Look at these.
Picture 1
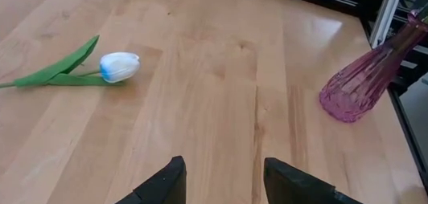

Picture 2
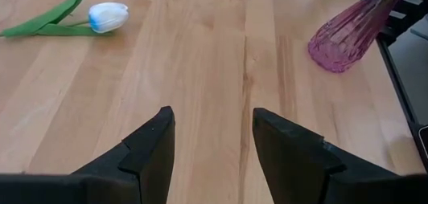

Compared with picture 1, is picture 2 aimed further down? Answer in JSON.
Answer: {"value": "yes"}
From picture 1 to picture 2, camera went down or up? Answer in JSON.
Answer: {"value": "down"}
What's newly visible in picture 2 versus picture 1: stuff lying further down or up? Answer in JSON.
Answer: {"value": "down"}
